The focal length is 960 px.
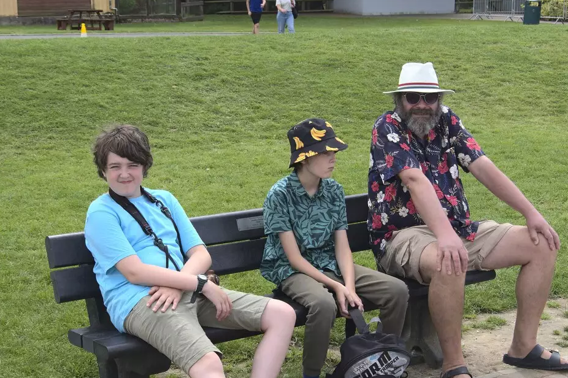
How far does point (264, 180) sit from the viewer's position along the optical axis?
9.36 metres

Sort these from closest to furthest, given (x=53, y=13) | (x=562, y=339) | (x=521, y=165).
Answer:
1. (x=562, y=339)
2. (x=521, y=165)
3. (x=53, y=13)

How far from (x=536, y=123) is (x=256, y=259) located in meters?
8.45

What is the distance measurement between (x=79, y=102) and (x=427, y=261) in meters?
8.61

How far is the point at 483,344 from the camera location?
5.53 metres

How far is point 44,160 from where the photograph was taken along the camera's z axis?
1038 centimetres

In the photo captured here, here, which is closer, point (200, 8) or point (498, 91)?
point (498, 91)

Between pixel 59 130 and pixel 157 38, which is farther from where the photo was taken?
pixel 157 38

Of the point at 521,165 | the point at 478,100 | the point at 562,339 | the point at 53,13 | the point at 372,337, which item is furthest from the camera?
the point at 53,13

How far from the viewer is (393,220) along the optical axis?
521cm

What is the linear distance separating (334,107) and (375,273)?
848cm

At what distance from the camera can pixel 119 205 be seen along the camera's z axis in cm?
441

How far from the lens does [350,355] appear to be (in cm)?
449

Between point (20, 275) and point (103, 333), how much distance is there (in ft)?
7.32

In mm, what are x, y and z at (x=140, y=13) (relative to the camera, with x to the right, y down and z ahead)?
(-5231, -6360, 35512)

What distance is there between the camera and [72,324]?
18.3 ft

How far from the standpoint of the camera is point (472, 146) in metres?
5.28

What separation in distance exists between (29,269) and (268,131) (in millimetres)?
5876

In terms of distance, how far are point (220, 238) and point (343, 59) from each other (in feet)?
34.9

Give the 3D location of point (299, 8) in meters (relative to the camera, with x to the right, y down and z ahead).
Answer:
(0.74, -8.47, 45.89)

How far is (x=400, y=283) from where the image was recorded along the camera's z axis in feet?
15.8

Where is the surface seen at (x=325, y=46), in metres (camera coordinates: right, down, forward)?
(0.69, -2.36, 16.12)
